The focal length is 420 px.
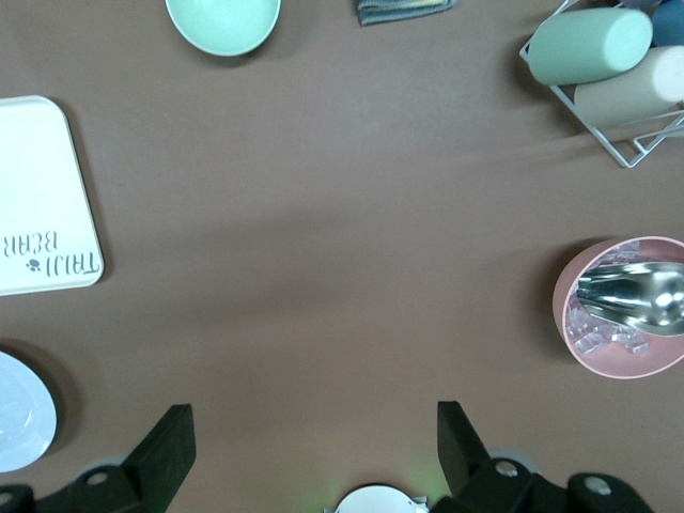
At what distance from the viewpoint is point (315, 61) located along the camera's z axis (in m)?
0.55

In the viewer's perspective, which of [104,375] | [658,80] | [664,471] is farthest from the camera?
[664,471]

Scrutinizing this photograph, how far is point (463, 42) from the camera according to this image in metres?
0.54

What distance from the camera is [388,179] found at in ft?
1.92

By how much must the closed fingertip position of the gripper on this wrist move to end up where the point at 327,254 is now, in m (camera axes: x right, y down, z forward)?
(-0.014, -0.065, 0.447)

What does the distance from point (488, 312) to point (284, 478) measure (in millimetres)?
443

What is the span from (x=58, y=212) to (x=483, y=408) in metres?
0.72

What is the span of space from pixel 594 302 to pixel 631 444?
32.3cm

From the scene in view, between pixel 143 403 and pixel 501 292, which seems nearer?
pixel 501 292

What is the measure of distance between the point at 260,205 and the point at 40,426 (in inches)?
19.56

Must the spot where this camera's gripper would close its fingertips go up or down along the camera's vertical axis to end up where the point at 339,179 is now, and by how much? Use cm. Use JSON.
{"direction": "up", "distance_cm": 17.1}

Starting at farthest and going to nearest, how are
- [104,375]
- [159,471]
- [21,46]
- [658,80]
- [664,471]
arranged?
[664,471]
[104,375]
[21,46]
[658,80]
[159,471]

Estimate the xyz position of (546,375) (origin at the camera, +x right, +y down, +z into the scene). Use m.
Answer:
(0.325, 0.189, 0.659)

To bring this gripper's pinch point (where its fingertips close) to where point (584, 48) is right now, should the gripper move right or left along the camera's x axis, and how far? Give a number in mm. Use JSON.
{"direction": "right", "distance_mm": 254}

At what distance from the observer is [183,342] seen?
64.3 centimetres

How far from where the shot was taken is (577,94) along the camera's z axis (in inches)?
19.73

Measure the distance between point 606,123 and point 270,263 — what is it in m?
0.47

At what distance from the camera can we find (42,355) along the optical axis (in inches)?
25.47

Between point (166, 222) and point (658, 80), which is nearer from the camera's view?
point (658, 80)

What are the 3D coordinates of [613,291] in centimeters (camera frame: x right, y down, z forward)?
(35.9, 4.4, 54.6)

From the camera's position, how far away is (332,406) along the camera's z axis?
0.67m

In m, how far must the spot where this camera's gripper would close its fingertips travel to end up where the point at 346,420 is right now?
0.55

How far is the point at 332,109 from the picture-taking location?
1.842 feet

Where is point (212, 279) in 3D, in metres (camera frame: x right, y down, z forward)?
(-0.198, 0.032, 0.619)

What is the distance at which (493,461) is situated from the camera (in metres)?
0.11

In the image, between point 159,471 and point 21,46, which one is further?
point 21,46

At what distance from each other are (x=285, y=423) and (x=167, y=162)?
1.460 feet
